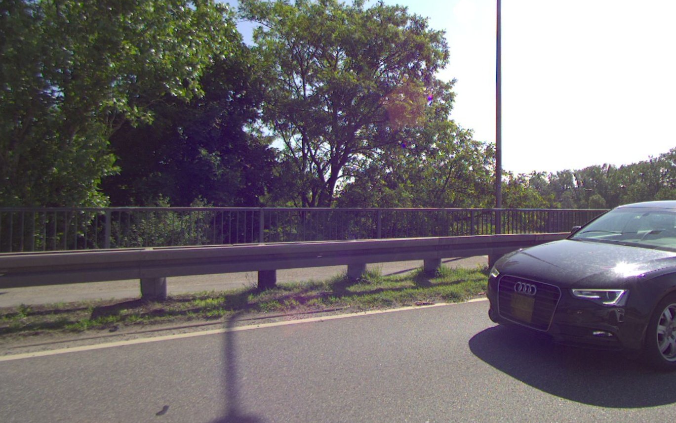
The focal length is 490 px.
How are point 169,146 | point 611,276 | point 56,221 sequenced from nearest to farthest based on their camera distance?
point 611,276 → point 56,221 → point 169,146

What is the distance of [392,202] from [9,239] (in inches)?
284

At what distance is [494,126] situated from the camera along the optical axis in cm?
1172

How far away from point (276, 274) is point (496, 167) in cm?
668

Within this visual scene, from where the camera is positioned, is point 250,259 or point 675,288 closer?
point 675,288

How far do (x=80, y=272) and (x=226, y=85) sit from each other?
9254 mm

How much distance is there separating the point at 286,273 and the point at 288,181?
591cm

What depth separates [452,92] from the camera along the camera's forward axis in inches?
655

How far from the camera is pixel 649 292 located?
4.24 metres

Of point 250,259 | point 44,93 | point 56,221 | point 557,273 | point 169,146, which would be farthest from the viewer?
point 169,146

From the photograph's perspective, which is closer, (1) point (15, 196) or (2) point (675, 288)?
(2) point (675, 288)

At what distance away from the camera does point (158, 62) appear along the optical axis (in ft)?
26.0

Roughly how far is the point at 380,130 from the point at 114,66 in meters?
7.32

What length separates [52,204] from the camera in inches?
332

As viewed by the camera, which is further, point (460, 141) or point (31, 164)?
point (460, 141)

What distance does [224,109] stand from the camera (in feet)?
43.7

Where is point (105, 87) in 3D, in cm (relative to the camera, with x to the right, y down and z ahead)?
(-376, -194, 816)

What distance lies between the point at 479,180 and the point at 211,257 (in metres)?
8.32

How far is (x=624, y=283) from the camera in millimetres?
4453

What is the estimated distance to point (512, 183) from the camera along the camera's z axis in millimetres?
12352

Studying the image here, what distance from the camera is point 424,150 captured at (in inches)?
625

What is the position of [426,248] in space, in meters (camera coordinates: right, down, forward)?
(1.31, 0.52, 7.05)

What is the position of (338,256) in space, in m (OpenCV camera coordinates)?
(0.01, 0.57, 6.44)
